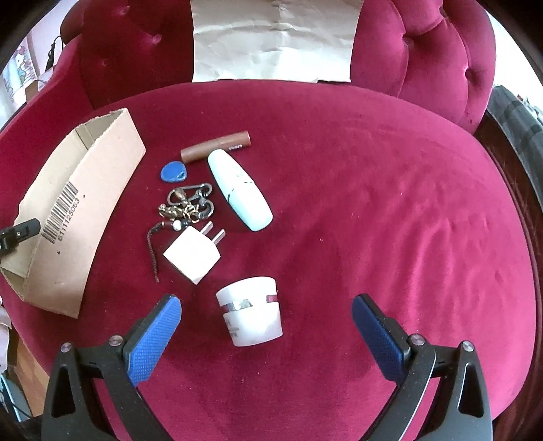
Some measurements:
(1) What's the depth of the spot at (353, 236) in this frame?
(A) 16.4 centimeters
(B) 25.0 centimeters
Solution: A
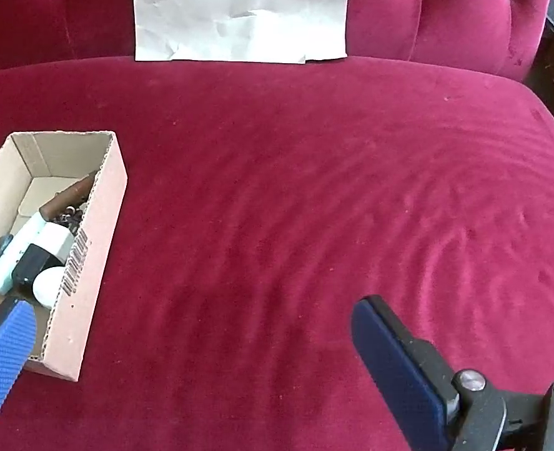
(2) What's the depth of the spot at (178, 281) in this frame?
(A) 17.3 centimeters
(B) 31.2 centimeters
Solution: B
